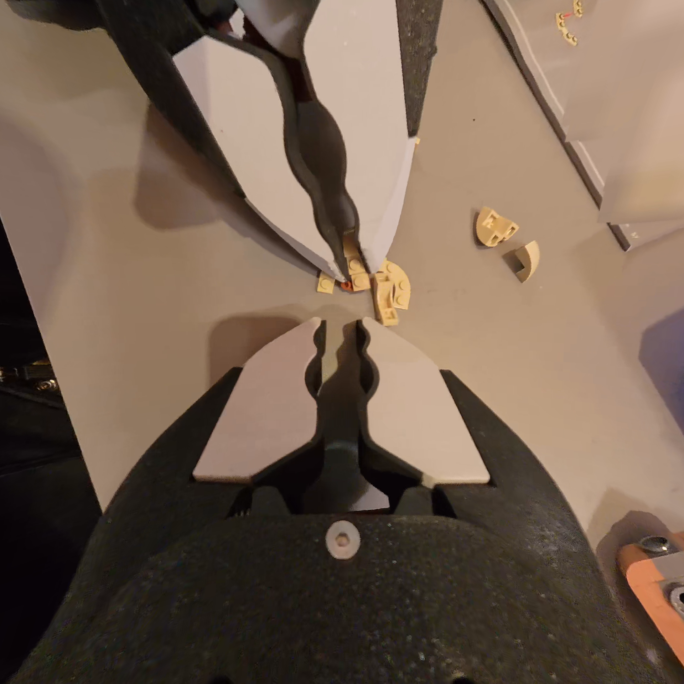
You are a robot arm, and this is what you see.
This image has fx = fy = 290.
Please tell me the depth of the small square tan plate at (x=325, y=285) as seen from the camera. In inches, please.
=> The depth is 5.8 inches.
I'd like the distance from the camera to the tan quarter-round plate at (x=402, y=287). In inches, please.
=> 5.9 inches from the camera.
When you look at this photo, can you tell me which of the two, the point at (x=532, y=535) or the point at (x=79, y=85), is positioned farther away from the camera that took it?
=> My answer is the point at (x=79, y=85).
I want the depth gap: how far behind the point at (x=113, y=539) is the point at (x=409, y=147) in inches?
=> Just about 1.7 inches.
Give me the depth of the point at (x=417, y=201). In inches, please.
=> The point at (x=417, y=201) sits about 6.3 inches away.
